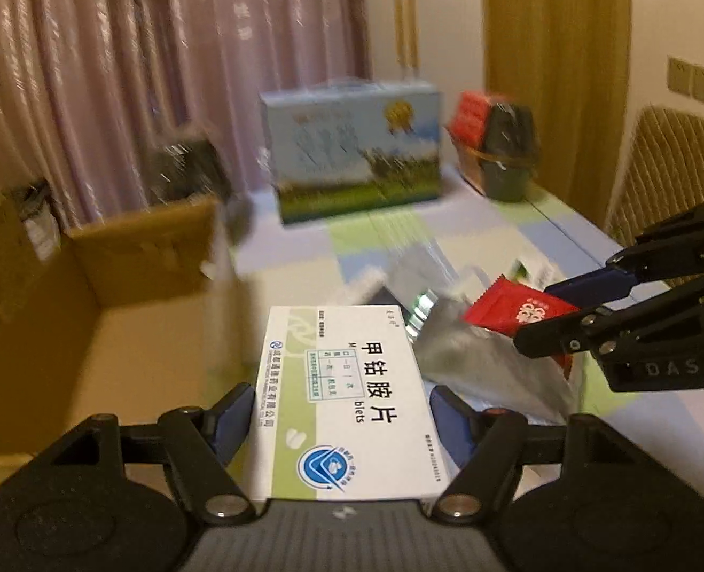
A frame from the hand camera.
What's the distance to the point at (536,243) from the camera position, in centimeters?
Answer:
55.4
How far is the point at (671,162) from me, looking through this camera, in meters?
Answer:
0.704
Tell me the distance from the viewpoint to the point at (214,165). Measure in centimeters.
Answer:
52.4
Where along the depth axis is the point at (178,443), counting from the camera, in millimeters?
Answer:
81
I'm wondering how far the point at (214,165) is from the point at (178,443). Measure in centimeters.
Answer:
51.3
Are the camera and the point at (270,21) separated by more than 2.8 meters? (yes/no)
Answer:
no
